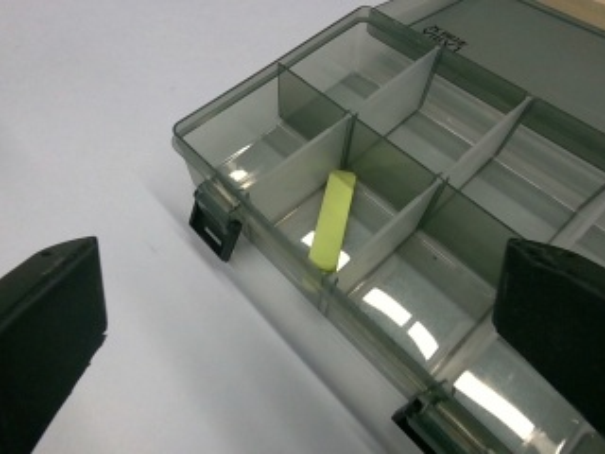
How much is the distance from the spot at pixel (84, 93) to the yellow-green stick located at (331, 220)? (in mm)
178 millimeters.
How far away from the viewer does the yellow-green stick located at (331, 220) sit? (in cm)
19.6 centimeters.
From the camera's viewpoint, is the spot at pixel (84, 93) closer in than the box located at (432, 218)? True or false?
False.
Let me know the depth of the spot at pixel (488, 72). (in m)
0.196 meters.
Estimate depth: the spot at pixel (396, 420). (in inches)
6.0 inches.
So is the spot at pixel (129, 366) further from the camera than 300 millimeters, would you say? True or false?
False.
